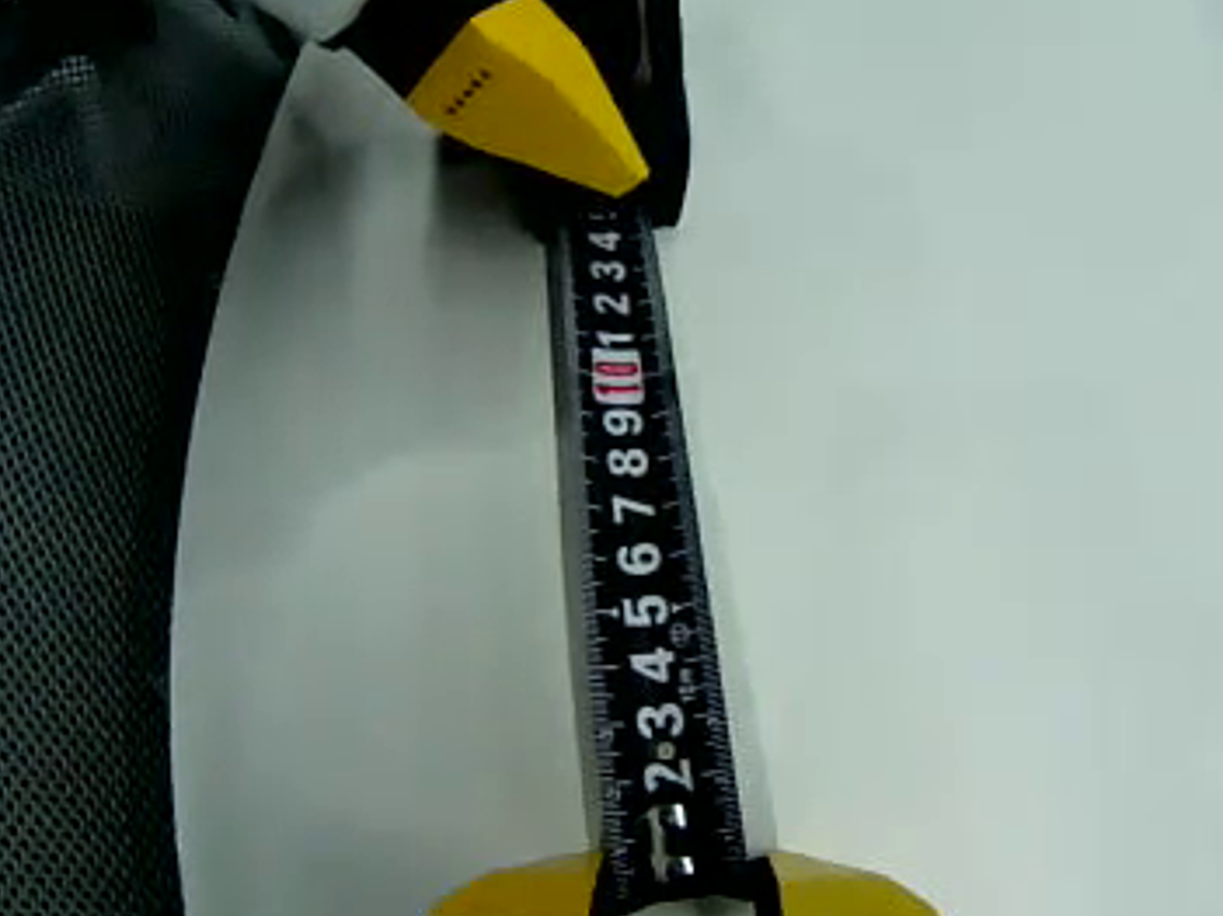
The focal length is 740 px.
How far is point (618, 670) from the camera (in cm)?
12.4
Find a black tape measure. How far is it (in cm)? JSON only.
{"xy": [674, 830], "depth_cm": 11.5}
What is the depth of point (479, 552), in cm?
14.9
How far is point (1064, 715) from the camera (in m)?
0.129
